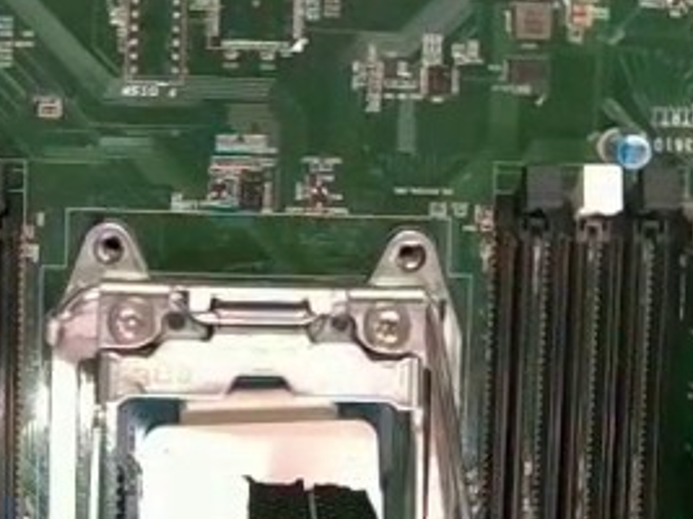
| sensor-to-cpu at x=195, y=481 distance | 18.1 cm. |
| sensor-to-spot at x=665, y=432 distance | 20.2 cm. |
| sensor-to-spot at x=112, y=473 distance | 19.3 cm. |
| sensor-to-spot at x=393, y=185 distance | 19.4 cm. |
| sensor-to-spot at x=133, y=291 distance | 18.6 cm. |
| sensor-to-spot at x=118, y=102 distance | 18.5 cm. |
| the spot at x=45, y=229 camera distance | 18.7 cm. |
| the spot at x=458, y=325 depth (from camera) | 19.9 cm. |
